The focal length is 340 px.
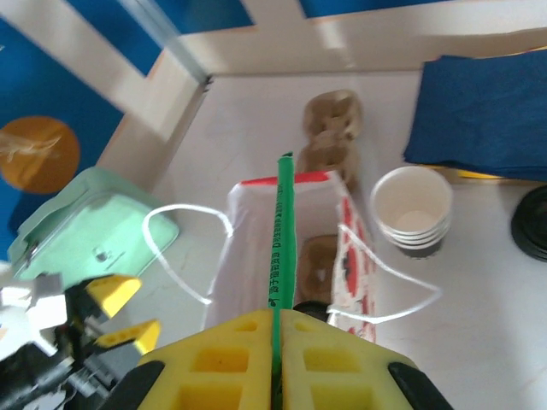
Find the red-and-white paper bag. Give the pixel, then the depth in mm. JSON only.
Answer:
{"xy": [248, 248], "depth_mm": 404}

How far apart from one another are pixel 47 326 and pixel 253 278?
219 mm

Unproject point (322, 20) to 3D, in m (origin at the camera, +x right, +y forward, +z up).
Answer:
(0.100, 0.659, 0.364)

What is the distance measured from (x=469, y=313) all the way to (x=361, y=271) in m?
0.190

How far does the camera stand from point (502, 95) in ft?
1.619

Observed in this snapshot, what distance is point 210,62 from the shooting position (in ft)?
3.049

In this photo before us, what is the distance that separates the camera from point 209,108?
0.901m

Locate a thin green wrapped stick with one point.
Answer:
(279,239)

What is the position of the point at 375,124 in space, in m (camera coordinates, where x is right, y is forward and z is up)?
(0.200, 0.646, 0.156)

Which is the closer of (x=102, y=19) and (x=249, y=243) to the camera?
(x=249, y=243)

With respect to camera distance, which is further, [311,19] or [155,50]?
[155,50]

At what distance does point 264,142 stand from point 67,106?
0.431 meters

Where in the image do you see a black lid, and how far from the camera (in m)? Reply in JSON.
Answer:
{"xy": [534, 224], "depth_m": 0.422}

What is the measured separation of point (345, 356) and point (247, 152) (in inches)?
28.22

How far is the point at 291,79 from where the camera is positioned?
80.4cm

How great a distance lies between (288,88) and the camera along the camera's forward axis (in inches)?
31.39

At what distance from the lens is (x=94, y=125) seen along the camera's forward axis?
77.0 centimetres

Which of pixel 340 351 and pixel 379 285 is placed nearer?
pixel 340 351

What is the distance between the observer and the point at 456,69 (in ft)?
1.761

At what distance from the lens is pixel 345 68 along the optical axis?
2.467ft
